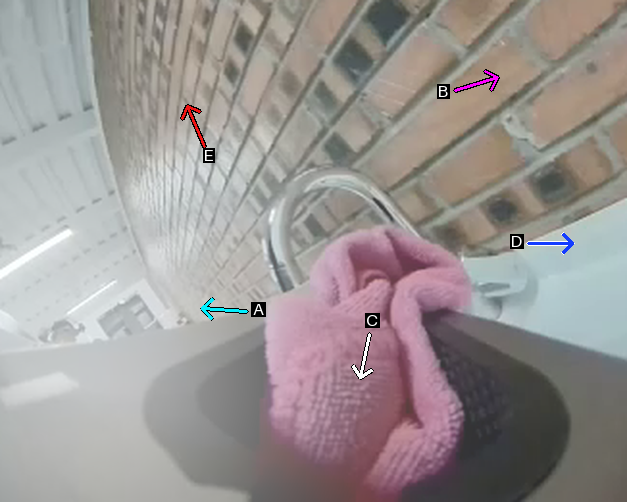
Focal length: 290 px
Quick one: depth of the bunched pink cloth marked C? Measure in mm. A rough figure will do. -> That's 79 mm.
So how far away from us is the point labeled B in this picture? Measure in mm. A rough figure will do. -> Estimated at 192 mm.
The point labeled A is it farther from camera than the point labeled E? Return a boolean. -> True
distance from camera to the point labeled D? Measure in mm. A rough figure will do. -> The point labeled D sits about 227 mm away.
